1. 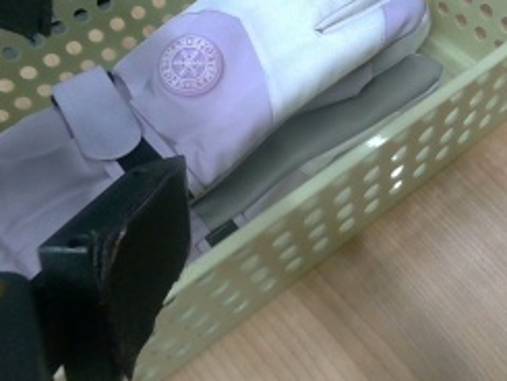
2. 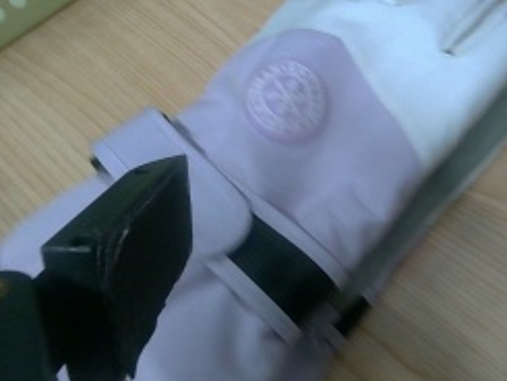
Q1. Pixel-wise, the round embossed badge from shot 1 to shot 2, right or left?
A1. right

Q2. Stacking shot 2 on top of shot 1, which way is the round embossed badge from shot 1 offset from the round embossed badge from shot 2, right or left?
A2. left

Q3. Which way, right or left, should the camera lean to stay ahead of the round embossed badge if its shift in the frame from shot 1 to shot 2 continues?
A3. right

